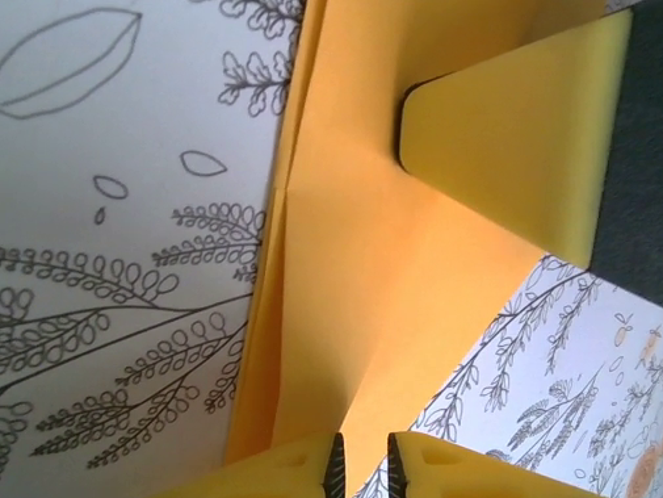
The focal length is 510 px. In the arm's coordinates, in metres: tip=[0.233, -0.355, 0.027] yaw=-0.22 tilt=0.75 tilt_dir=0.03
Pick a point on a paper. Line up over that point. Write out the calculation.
Paper: pixel (378, 279)
Spot straight below the gripper: (326, 426)
Error right in the picture ≈ 0.014 m
Error up in the picture ≈ 0.028 m
Picture right, in the arm's axes = (cos(yaw), sin(yaw)) = (cos(-0.22), sin(-0.22)) = (0.976, -0.218)
Picture up, in the arm's axes = (-sin(yaw), cos(yaw)) = (0.218, 0.976)
Move = error right × picture right + error up × picture up = 0.014 × (0.976, -0.218) + 0.028 × (0.218, 0.976) = (0.020, 0.024) m
Goal = tip + move = (0.233, -0.355) + (0.020, 0.024) = (0.253, -0.331) m
Length of the move = √(0.020² + 0.024²) = 0.031 m
Lined up already (within 0.02 m)? 0.031 ≥ 0.02, so no
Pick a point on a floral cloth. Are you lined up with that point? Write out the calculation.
Floral cloth: pixel (63, 212)
Spot straight below the gripper: (326, 426)
Error right in the picture ≈ -0.040 m
Error up in the picture ≈ 0.049 m
Picture right, in the arm's axes = (cos(yaw), sin(yaw)) = (cos(-0.22), sin(-0.22)) = (0.976, -0.218)
Picture up, in the arm's axes = (-sin(yaw), cos(yaw)) = (0.218, 0.976)
Move = error right × picture right + error up × picture up = -0.040 × (0.976, -0.218) + 0.049 × (0.218, 0.976) = (-0.028, 0.057) m
Goal = tip + move = (0.233, -0.355) + (-0.028, 0.057) = (0.205, -0.298) m
Length of the move = √((-0.028)² + 0.057²) = 0.064 m
Lined up (within 0.02 m)? 0.064 ≥ 0.02, so no
